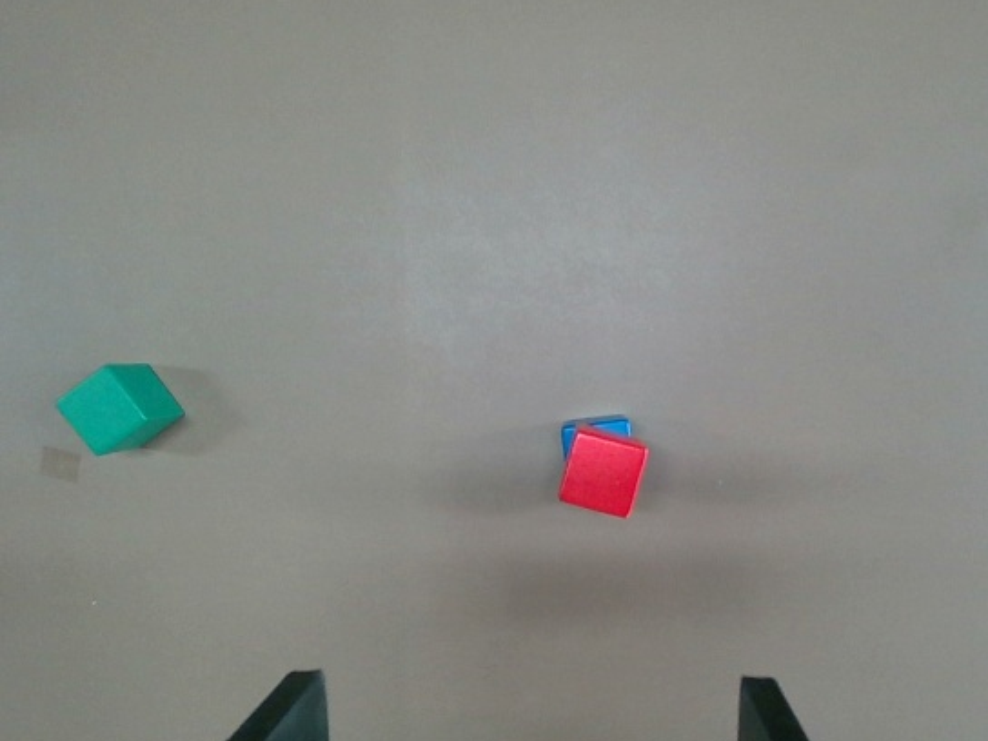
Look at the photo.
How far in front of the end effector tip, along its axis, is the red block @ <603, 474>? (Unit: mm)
300 millimeters.
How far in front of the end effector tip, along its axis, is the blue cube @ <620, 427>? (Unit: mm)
347 millimeters.
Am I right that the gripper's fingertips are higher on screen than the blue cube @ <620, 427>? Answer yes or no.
No.
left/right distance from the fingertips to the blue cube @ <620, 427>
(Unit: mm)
Right 39 millimeters.
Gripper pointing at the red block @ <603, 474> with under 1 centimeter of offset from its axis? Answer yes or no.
No.
